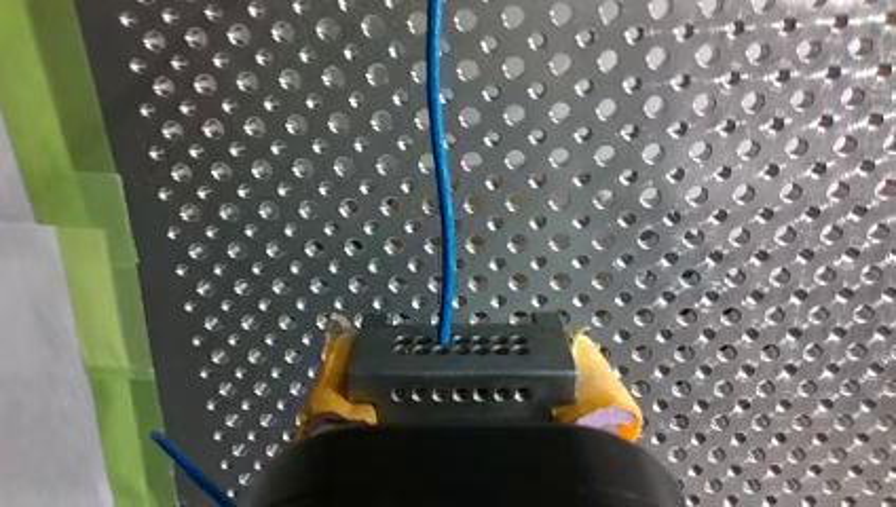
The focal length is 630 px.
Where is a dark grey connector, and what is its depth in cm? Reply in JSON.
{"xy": [461, 370], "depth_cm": 11.4}
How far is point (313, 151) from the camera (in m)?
0.297
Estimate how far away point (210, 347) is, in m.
0.342
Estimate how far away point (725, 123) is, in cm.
27.9
